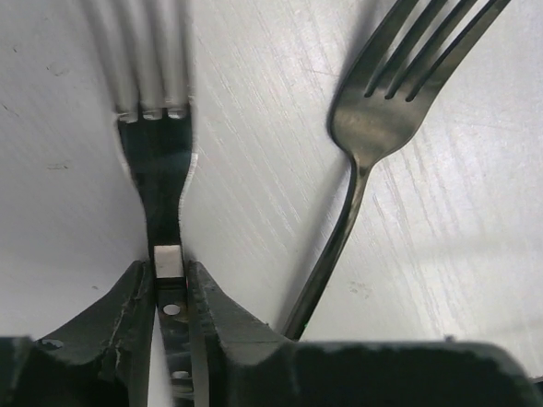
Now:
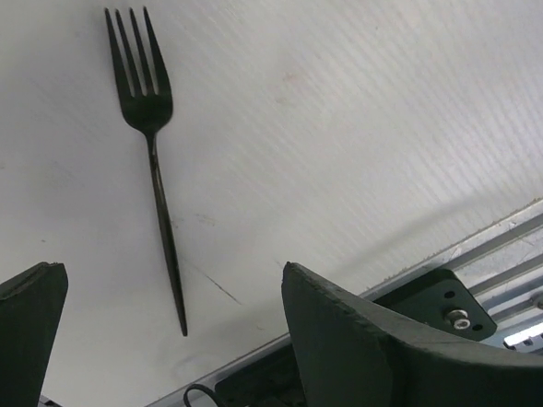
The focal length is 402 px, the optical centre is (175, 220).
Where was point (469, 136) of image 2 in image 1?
out of view
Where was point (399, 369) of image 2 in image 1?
on the gripper
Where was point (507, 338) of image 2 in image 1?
out of view
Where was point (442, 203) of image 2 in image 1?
out of view
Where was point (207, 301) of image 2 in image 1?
hidden
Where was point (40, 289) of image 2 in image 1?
on the gripper
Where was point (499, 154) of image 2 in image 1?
out of view
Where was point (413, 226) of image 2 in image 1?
out of view
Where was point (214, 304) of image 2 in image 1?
hidden
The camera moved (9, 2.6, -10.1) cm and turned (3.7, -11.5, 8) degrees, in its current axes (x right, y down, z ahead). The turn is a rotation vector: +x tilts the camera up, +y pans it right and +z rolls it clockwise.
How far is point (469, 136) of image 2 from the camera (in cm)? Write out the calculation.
In image 1: out of view, so can't triangulate
Depth ~ 20.1 cm
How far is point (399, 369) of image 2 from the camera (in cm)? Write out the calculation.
In image 1: it moves with the camera, so can't triangulate
Depth ~ 7.1 cm
